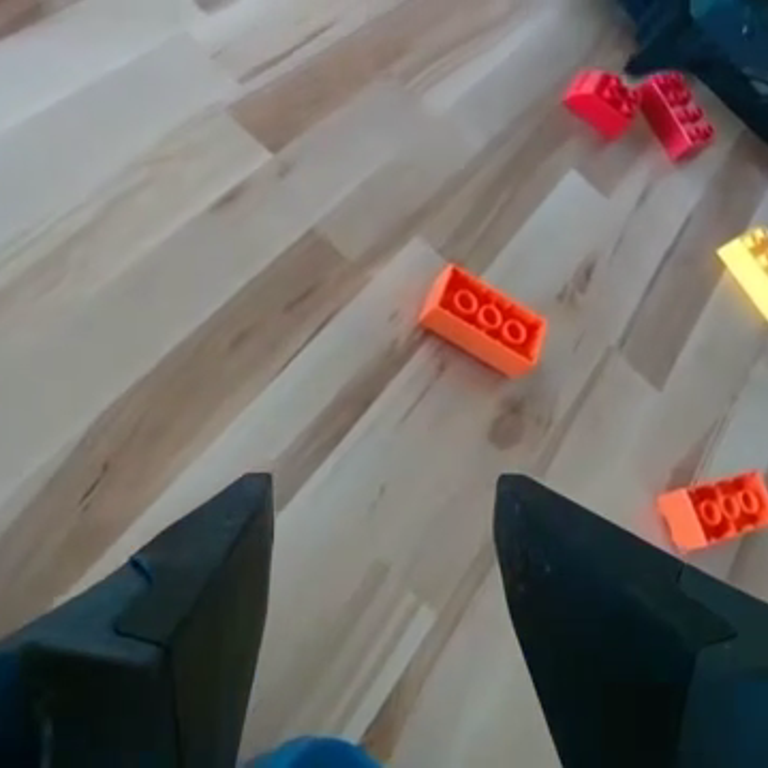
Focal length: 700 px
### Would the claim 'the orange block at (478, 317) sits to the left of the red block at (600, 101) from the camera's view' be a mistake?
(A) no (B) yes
(A) no

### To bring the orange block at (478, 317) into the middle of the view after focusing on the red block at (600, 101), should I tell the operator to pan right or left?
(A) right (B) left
(B) left

